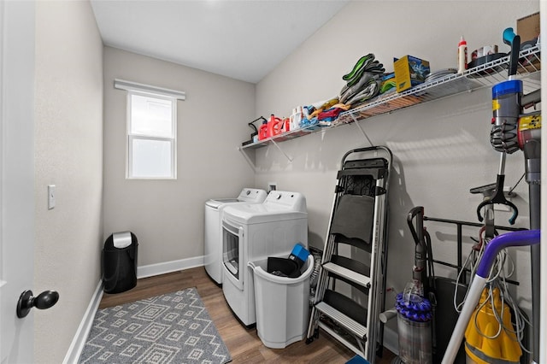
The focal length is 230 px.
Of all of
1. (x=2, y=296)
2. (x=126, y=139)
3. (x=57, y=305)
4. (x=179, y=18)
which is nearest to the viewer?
(x=2, y=296)

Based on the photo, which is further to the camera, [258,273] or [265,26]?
[265,26]

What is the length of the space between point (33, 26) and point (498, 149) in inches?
62.6

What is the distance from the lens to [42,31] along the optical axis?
101 centimetres

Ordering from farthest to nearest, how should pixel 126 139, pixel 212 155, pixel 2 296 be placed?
pixel 212 155
pixel 126 139
pixel 2 296

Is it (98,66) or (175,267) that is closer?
(98,66)

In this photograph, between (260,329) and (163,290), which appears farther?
(163,290)

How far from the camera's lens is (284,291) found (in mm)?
1609

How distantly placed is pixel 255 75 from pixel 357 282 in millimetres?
2967

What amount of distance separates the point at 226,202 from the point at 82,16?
6.80 ft

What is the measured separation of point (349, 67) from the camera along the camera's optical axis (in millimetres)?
1971

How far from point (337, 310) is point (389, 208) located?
80 cm

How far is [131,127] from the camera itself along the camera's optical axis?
111 inches

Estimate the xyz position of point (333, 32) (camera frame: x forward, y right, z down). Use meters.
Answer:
(2.14, 0.56, -1.40)

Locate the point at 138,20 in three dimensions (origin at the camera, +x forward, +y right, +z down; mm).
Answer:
(2209, -1304, -1559)

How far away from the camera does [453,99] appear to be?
4.37ft

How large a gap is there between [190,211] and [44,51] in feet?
7.55

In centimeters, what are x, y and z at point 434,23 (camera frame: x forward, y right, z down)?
(142, 100, -98)

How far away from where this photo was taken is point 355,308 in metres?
1.51

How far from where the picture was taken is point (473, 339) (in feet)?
3.04

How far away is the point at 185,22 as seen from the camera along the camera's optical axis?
2232 millimetres

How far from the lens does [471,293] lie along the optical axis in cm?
87

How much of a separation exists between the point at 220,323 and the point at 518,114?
2.23 meters
